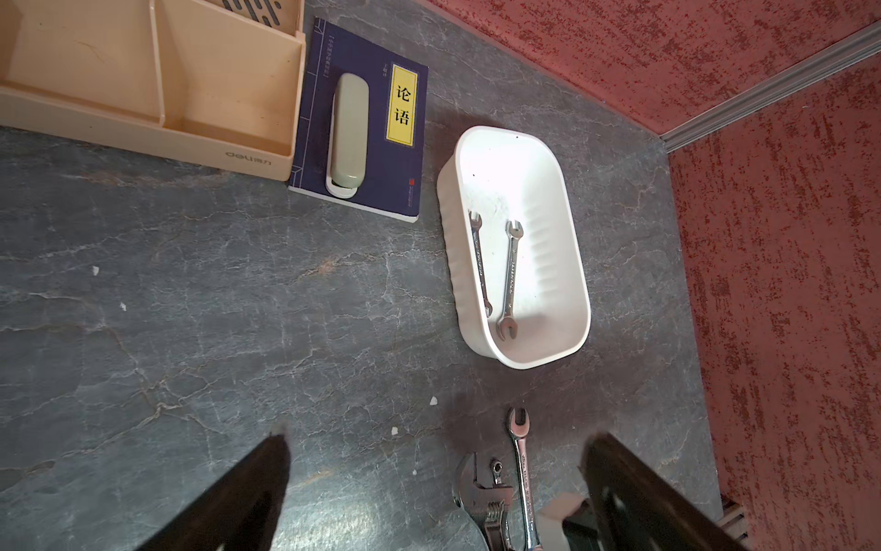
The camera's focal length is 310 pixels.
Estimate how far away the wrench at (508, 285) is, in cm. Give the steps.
True size ≈ 14.3 cm
Opposite edges: (506, 332), (513, 220)
Size in the image = √((513 - 506)² + (332 - 220)²) = 112 px
Depth = focal length × true size / size in the image = 310 × 14.3 / 112 = 39.6 cm
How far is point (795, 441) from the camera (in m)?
0.544
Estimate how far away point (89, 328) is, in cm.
21.2
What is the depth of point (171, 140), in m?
0.223
